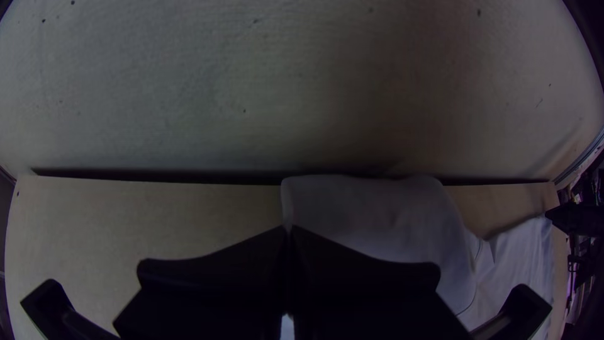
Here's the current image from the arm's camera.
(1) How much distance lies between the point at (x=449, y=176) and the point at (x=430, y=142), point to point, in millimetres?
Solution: 90 millimetres
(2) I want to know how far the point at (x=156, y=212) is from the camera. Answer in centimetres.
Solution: 13.2 centimetres
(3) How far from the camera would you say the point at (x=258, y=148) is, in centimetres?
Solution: 14.6 centimetres
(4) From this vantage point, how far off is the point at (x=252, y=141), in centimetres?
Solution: 13.8 centimetres
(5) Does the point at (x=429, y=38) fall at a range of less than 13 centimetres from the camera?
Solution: yes
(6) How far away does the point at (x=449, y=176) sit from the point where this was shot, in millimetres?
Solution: 195 millimetres
